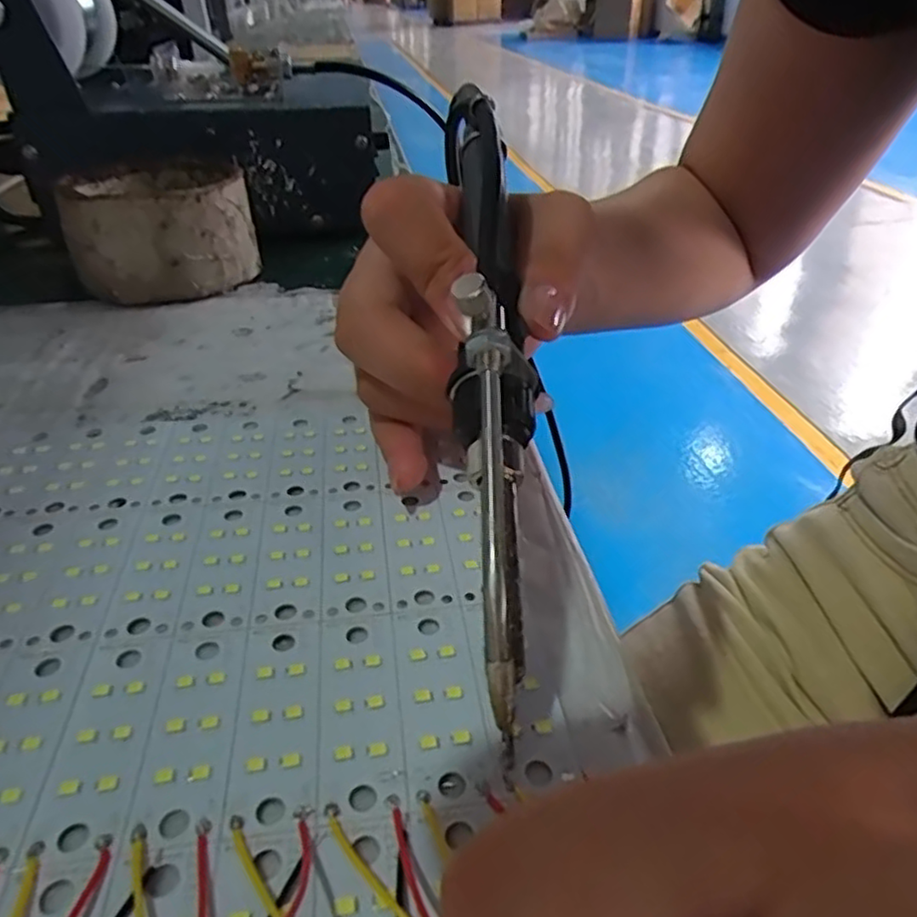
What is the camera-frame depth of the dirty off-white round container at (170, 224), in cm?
32.8
